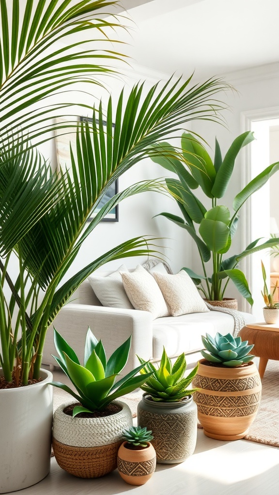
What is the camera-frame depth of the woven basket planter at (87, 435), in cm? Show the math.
Opposite edges: (52, 425), (132, 425)
Actual size across the view: about 27.1 cm
Apparent size = 132 - 52 = 80 px
Focal length: about 490 px
Depth = focal length * actual size / apparent size = 490 * 27.1 / 80 = 166.0 cm
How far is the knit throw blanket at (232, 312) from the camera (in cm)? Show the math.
Opposite edges: (205, 301), (237, 336)
Actual size across the view: about 40.3 cm
Apparent size = sqrt((237 - 205)^2 + (336 - 301)^2) = 47 px
Depth = focal length * actual size / apparent size = 490 * 40.3 / 47 = 420.1 cm
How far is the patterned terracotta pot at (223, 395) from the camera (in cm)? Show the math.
Opposite edges: (227, 367), (227, 440)
Actual size across the view: about 29.5 cm
Apparent size = 440 - 367 = 73 px
Depth = focal length * actual size / apparent size = 490 * 29.5 / 73 = 198.0 cm
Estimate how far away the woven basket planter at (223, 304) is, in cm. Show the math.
Opposite edges: (204, 300), (237, 305)
Actual size across the view: about 31.1 cm
Apparent size = sqrt((237 - 204)^2 + (305 - 300)^2) = 33 px
Depth = focal length * actual size / apparent size = 490 * 31.1 / 33 = 461.8 cm
